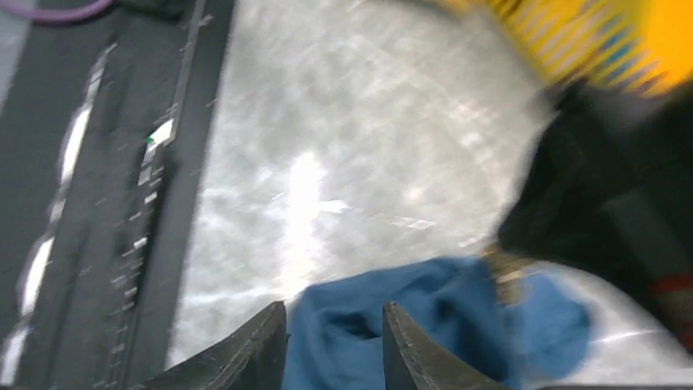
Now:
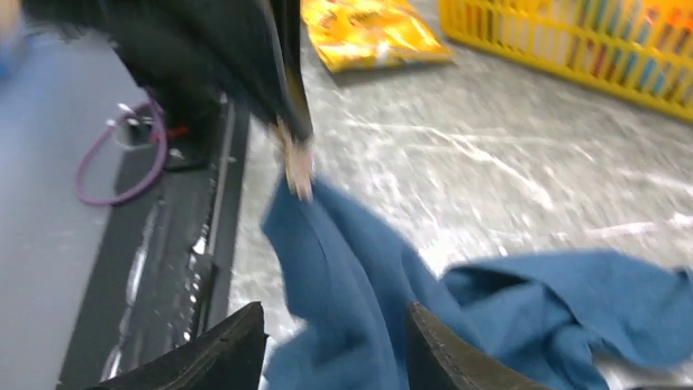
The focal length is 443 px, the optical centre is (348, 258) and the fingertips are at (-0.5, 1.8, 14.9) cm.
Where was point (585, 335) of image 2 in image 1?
[510, 345]
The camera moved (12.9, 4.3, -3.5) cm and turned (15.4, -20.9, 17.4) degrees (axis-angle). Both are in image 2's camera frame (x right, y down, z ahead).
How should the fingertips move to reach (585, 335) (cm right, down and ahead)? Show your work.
Same point in image 1: (510, 345)
Lens distortion: small
With the camera's turn undone = (510, 345) rotated by (-15.4, 20.9, -17.4) degrees = (811, 416)
Disparity in x = 811 - 585 = 226 px
Pixels from centre = 811 - 348 = 463 px
Depth = (focal length * move right - pixels from centre * move ahead) / disparity = (443 * 12.9 - 463 * (-3.5)) / 226 = (5714.7 - (-1620.5)) / 226 = 7335.2 / 226 = 32.5 cm
Right of the camera: about 17.6 cm
Down from the camera: about 5.7 cm
From the fingertips = (right, down, depth) - fingertips = (17.6, 5.7, 32.5) - (-0.5, 1.8, 14.9) = (18.1, 3.9, 17.6) cm
If I closed now, would that point be between the fingertips? no
